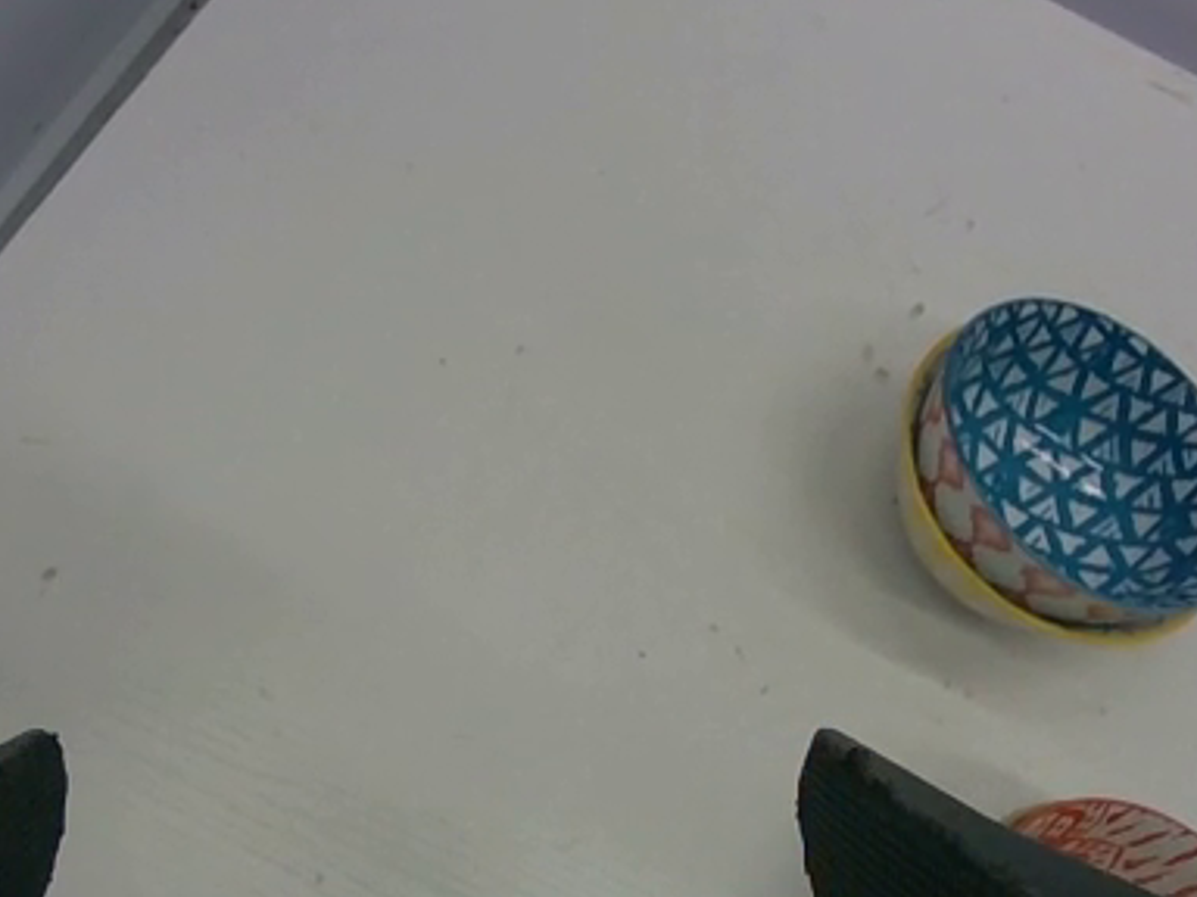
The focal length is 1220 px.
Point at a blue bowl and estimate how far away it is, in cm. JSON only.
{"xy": [1098, 453], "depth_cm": 43.7}
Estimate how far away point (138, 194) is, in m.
0.44
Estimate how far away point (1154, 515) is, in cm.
42.1
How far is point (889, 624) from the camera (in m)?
0.43
